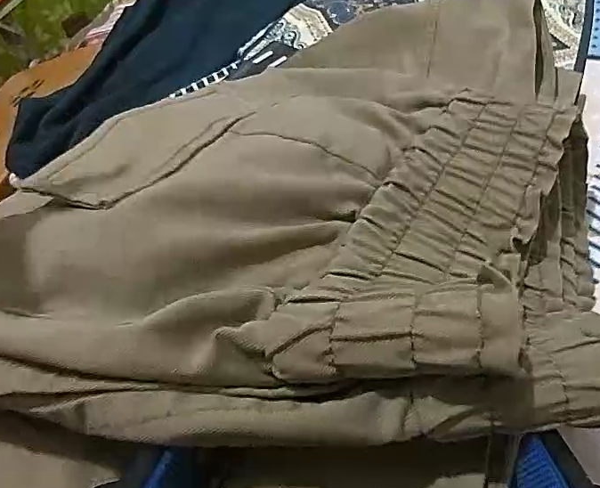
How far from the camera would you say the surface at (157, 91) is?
18.7 in.
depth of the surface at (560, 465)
That's 3.5 in.
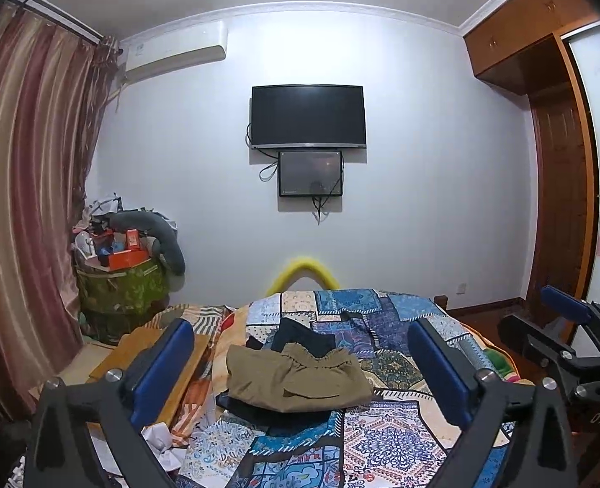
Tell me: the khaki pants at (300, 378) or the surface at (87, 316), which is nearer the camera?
Pretty sure it's the khaki pants at (300, 378).
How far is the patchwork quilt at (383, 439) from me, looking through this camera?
Estimated at 12.8 in.
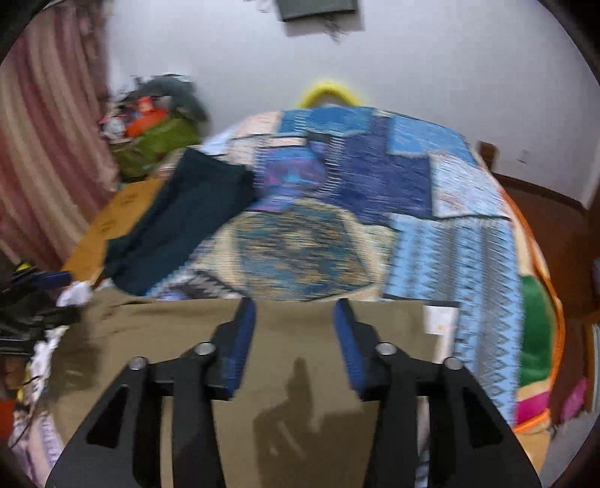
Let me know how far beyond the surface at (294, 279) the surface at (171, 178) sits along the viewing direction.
Close to 5.9 in.
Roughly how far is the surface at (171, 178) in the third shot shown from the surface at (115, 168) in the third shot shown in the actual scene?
61.2 in or so.
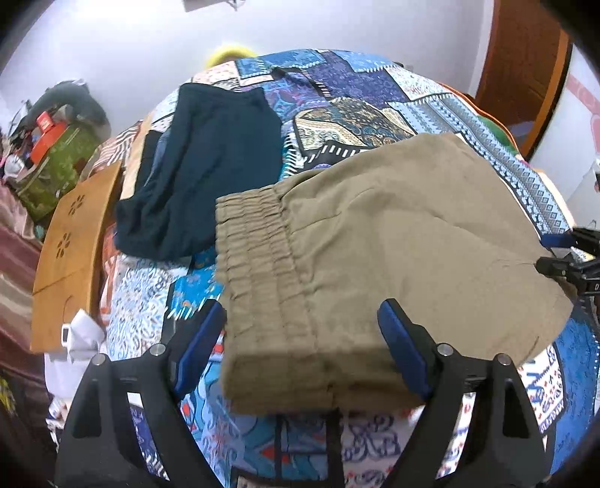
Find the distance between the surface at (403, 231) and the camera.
About 6.1 in.
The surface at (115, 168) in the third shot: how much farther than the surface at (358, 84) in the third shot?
The surface at (115, 168) in the third shot is 14.1 in farther back.
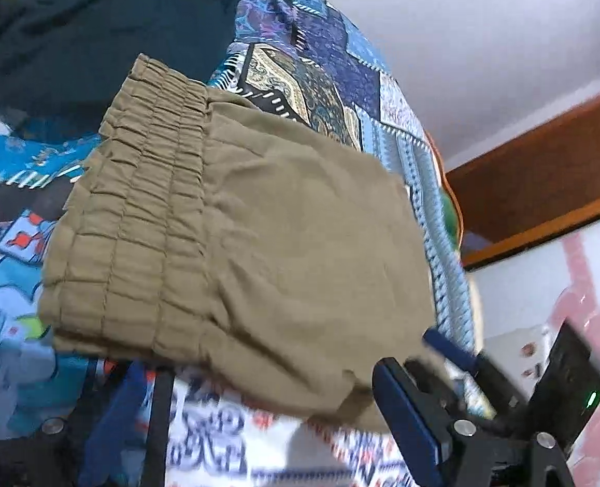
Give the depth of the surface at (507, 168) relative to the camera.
The camera is 73.7 in from the surface at (507, 168).
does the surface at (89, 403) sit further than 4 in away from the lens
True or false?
false
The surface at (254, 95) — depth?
10.9 in or so.
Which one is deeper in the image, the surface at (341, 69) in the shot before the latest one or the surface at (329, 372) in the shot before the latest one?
I'd go with the surface at (341, 69) in the shot before the latest one.
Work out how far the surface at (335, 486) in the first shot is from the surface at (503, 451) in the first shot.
They're about 1.5 in apart.
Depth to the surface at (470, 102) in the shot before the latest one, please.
Around 14.3 in.
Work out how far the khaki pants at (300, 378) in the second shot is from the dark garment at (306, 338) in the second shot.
Close to 7.0 in.
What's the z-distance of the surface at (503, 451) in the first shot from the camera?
4.4 in.
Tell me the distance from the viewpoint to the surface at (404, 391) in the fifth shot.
It's roughly 3.3 in from the lens.
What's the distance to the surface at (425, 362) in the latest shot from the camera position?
Approximately 7.3 in.
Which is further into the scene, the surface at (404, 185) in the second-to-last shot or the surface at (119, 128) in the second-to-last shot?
I'd go with the surface at (119, 128) in the second-to-last shot.
